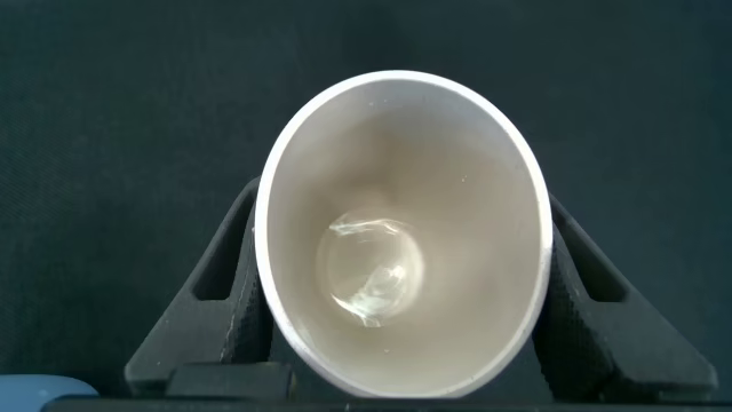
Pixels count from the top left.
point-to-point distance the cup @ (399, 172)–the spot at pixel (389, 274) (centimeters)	4.2
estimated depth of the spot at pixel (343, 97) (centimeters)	9.0
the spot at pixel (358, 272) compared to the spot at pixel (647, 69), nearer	spot at pixel (358, 272)
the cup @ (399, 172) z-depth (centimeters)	12.4
